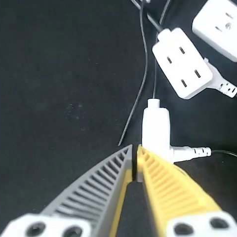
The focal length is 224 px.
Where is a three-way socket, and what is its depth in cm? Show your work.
Location: (183, 63)
Opposite edges: (164, 72), (197, 50)
Span in the image = √((197 - 164)² + (72 - 50)²) = 40 px
Physical span ≈ 2.9 cm
Depth = focal length · physical span / span in the image = 224 · 2.9 / 40 = 16.2 cm
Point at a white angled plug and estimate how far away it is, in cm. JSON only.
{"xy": [156, 126], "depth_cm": 17.1}
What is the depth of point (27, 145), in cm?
22.4
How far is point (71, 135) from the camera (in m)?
0.22
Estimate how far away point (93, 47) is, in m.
0.21
